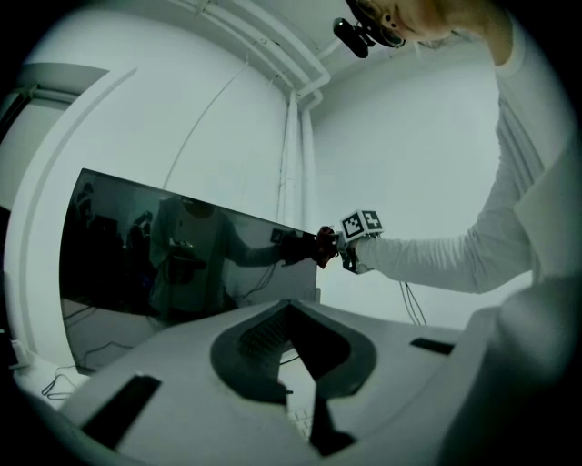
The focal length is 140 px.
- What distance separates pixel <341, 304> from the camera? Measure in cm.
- 72.9 cm
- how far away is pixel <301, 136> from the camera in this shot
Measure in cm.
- 108.7 cm
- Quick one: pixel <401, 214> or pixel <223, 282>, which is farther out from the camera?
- pixel <401, 214>
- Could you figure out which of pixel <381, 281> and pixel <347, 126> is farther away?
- pixel <347, 126>
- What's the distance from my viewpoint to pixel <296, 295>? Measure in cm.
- 37.0 cm
